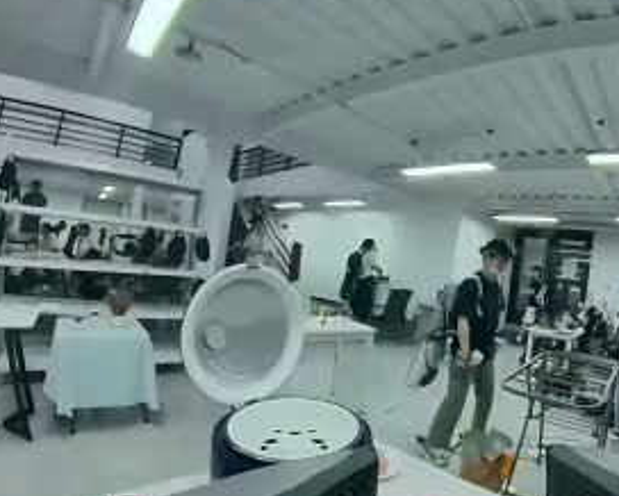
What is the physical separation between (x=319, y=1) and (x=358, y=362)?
2965 mm

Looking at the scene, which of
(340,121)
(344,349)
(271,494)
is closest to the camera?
(271,494)

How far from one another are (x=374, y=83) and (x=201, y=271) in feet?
7.909

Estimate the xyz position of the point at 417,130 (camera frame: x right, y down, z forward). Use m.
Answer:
(1.111, -1.325, 3.644)

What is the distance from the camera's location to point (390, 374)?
382.3 cm

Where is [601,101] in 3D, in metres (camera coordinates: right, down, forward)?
(2.205, -1.310, 2.010)

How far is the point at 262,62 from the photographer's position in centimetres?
279.7

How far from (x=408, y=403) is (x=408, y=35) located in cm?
312.6

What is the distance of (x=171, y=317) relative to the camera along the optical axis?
3.502 metres

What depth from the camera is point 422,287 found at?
14.498ft

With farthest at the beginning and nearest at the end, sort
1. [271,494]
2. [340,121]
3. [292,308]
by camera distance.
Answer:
[340,121] > [292,308] > [271,494]

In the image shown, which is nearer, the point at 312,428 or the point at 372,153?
the point at 312,428

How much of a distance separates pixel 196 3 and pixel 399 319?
4.030 m

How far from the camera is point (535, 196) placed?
3.989 meters

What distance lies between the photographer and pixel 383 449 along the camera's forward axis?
864 mm

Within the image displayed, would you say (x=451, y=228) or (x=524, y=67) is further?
(x=451, y=228)

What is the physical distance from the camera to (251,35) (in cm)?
264.3

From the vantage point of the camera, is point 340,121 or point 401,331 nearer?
point 340,121

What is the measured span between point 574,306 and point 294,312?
13.704 ft

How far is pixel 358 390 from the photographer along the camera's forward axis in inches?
127.44

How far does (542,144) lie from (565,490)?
4022mm

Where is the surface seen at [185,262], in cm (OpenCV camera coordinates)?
(-123.3, 13.2, 365.1)

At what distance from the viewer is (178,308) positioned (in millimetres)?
3686
